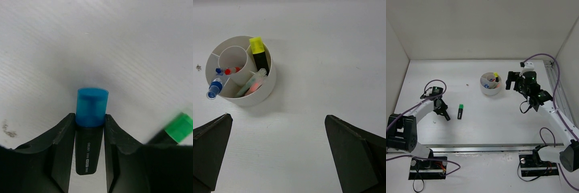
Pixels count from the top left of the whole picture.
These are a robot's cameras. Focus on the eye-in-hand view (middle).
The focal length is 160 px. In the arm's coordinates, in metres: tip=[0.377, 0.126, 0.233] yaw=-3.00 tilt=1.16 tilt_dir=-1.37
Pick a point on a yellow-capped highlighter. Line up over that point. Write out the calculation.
Yellow-capped highlighter: at (258, 54)
Going straight down, the gripper lands at: (292, 134)
Error right in the image ~ -0.063 m
Error up in the image ~ 0.162 m
Image right, in the arm's axes = (cos(yaw), sin(yaw)) = (cos(-3.00), sin(-3.00)) = (-0.990, -0.141)
Image up, in the arm's axes = (-sin(yaw), cos(yaw)) = (0.141, -0.990)
Move = error right * image right + error up * image up = -0.063 * (-0.990, -0.141) + 0.162 * (0.141, -0.990) = (0.085, -0.151) m
Target = tip + move = (0.377, 0.126) + (0.085, -0.151) = (0.462, -0.025) m
Distance to move = sqrt(0.085**2 + (-0.151)**2) = 0.173 m
Lined up before moving (within 0.02 m)? 0.173 >= 0.02, so no
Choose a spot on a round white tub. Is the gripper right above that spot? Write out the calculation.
Round white tub: at (264, 93)
Going straight down, the gripper lands at: (292, 134)
Error right in the image ~ -0.056 m
Error up in the image ~ 0.087 m
Image right, in the arm's axes = (cos(yaw), sin(yaw)) = (cos(-3.00), sin(-3.00)) = (-0.990, -0.141)
Image up, in the arm's axes = (-sin(yaw), cos(yaw)) = (0.141, -0.990)
Move = error right * image right + error up * image up = -0.056 * (-0.990, -0.141) + 0.087 * (0.141, -0.990) = (0.068, -0.078) m
Target = tip + move = (0.377, 0.126) + (0.068, -0.078) = (0.445, 0.048) m
Distance to move = sqrt(0.068**2 + (-0.078)**2) = 0.103 m
Lined up (within 0.02 m)? 0.103 >= 0.02, so no
